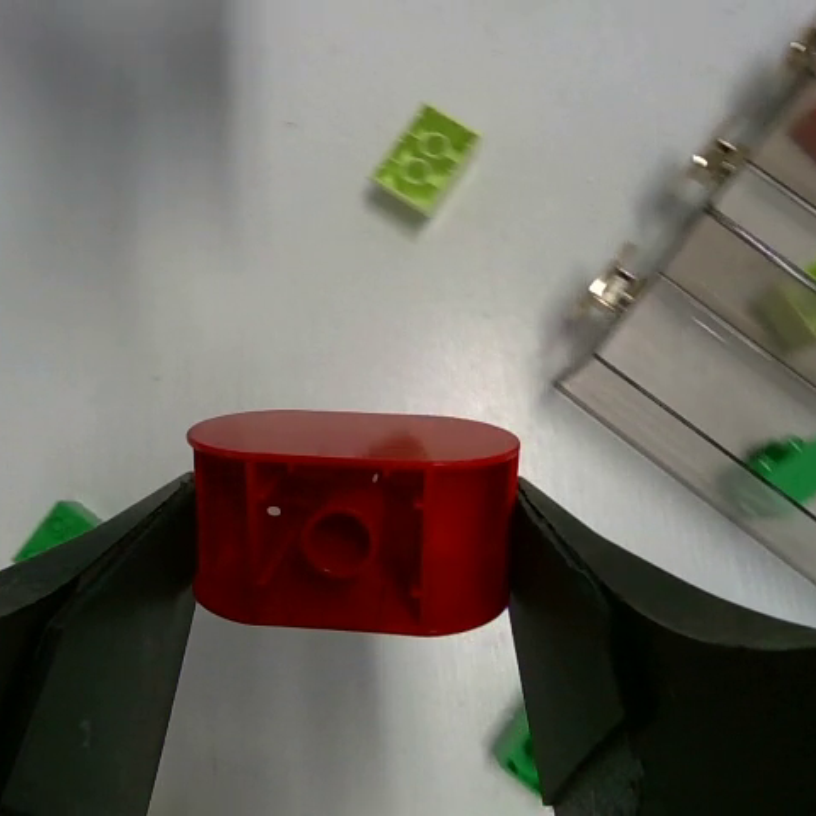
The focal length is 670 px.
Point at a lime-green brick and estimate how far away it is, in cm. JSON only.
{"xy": [799, 318], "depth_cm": 28.6}
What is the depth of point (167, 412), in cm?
31.0
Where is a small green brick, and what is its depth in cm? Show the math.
Pixel: (425, 162)
Endpoints: (399, 198), (454, 121)
Size in pixels = √((454 - 399)² + (198 - 121)²) = 95 px
True size ≈ 4.6 cm
Depth = focal length × true size / size in pixels = 670 × 4.6 / 95 = 32.4 cm
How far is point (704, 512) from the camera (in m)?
0.31
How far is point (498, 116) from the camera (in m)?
0.34
